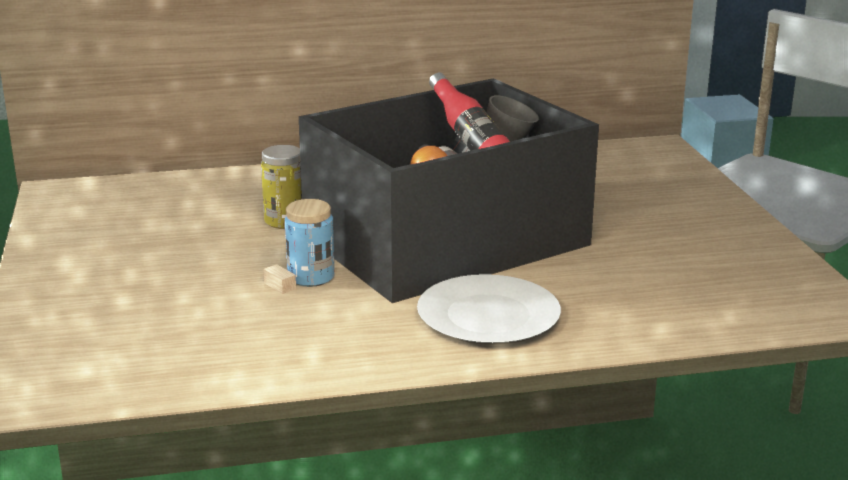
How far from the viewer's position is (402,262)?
6.077ft

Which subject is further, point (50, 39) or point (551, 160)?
point (50, 39)

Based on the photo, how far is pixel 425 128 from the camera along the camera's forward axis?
7.037 ft

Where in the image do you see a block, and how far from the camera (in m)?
(279, 279), 1.894 m

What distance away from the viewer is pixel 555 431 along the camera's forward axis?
2.838 metres

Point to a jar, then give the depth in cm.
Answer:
(280,182), 208.1 cm

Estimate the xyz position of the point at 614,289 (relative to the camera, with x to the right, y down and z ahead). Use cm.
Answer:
(30.4, 7.9, 191.5)

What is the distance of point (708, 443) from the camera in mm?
2794

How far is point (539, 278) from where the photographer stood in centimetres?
195.0

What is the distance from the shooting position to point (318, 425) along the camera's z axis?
106.77 inches

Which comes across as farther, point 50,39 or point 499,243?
point 50,39

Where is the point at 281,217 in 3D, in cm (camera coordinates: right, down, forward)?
(-25.1, -4.0, 210.9)

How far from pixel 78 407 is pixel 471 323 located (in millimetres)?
579

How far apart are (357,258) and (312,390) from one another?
34.9 cm

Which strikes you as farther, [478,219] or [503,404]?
[503,404]

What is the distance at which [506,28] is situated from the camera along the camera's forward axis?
241.1cm

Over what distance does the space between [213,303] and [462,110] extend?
51.4cm

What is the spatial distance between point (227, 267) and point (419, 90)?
64.6 cm

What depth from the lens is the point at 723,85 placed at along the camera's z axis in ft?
15.691
